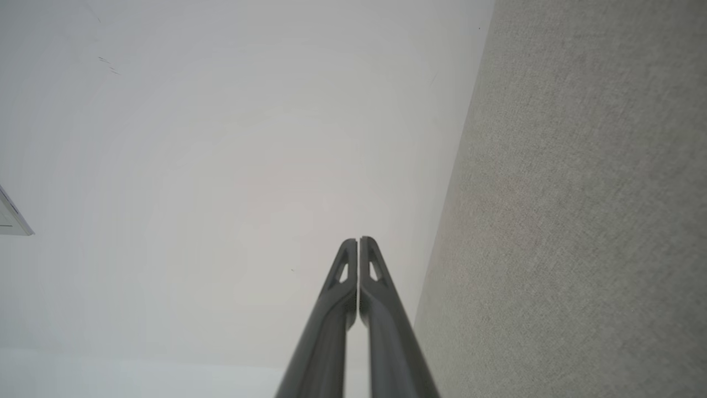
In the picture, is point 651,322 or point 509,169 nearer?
point 651,322

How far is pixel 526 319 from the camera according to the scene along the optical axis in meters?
0.20

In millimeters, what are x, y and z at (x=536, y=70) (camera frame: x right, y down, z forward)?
(143, -100, 209)

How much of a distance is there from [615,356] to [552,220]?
8.2cm

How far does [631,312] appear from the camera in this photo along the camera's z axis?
0.13 m

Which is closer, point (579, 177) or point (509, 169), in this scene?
point (579, 177)

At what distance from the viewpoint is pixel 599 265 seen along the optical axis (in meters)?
0.15

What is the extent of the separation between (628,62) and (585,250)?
0.10 meters

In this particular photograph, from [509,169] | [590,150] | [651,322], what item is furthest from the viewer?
[509,169]

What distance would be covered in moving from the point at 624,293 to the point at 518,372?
0.383ft

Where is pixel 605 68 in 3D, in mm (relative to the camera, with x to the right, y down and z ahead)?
(141, -73, 147)

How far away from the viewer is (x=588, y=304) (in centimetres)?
15.3

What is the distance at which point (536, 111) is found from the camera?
0.20m

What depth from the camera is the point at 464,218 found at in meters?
0.33

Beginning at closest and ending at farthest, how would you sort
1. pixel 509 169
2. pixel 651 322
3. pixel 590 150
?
pixel 651 322 → pixel 590 150 → pixel 509 169

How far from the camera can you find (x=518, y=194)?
0.22 meters

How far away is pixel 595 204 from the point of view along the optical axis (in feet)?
0.50

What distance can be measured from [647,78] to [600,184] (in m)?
0.06

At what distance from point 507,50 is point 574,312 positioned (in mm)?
230

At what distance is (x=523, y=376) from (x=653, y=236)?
0.14m

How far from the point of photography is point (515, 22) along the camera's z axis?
0.24 meters

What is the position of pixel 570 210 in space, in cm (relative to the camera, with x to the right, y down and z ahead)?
(13.6, 0.8, 16.8)

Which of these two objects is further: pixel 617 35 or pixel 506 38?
pixel 506 38
